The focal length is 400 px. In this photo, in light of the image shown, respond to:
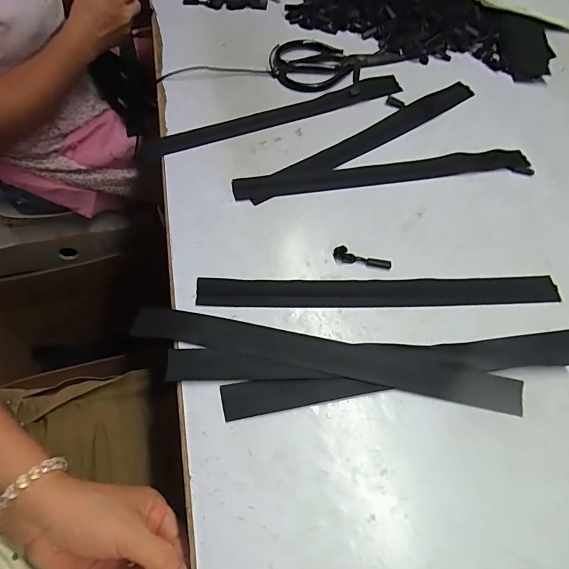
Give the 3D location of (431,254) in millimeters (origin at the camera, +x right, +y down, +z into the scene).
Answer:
(150, -31, 423)

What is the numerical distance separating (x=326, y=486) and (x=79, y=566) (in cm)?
19.1

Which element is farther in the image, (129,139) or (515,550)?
(129,139)

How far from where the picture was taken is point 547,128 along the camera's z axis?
0.551m

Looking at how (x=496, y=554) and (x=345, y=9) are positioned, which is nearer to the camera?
(x=496, y=554)

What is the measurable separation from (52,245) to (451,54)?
768mm

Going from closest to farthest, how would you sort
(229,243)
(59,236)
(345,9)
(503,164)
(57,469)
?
1. (57,469)
2. (229,243)
3. (503,164)
4. (345,9)
5. (59,236)

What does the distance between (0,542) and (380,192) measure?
0.469 metres

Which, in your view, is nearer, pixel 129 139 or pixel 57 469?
pixel 57 469

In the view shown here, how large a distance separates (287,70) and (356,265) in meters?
0.315

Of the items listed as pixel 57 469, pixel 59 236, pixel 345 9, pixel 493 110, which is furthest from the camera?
pixel 59 236

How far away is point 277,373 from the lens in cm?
34.6

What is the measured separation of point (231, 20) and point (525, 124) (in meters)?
0.467

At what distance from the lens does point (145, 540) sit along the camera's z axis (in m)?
0.267

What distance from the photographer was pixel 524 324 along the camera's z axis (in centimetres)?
39.1

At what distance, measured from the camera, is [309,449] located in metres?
0.320

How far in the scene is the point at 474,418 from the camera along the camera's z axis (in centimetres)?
34.1

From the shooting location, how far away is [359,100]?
0.545m

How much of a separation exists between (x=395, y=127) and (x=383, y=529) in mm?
446

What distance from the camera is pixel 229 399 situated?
33.3cm

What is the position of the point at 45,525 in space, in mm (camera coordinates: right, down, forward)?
(-162, 164, 256)

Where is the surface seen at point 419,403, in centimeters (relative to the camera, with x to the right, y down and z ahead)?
(11.4, 10.2, 34.4)

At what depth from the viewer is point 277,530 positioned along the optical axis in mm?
294
